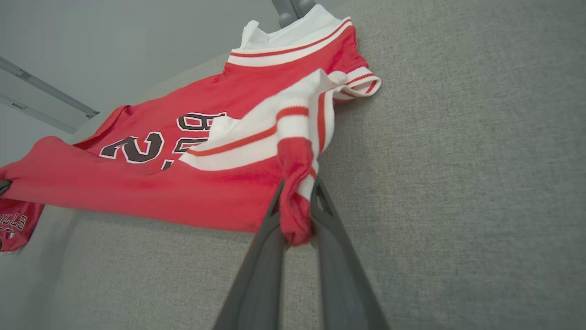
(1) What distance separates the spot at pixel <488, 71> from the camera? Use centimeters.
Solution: 15 cm
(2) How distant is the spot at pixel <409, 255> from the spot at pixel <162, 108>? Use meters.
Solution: 0.32 m
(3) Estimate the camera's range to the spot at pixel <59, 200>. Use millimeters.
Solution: 217 mm
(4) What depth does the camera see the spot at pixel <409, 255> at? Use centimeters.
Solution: 12 cm
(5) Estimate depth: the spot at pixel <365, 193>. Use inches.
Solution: 6 in
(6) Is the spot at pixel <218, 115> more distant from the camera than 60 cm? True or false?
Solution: False
